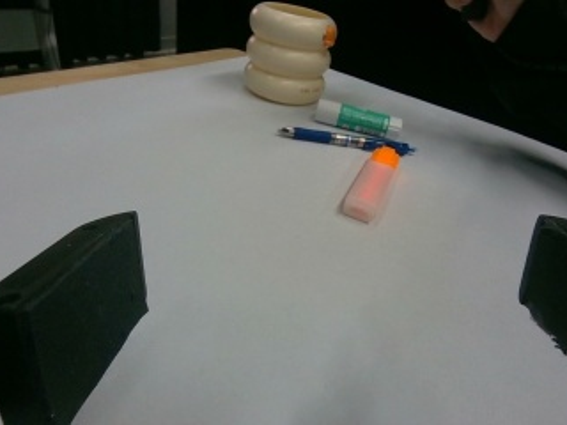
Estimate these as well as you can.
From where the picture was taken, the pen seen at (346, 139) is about 396 millimeters away.
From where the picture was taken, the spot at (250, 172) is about 320 millimeters away.
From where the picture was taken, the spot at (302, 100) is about 467 millimeters away.
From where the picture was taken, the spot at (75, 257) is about 66 millimeters away.
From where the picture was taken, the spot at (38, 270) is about 63 millimeters away.
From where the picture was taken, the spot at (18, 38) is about 1534 millimeters away.
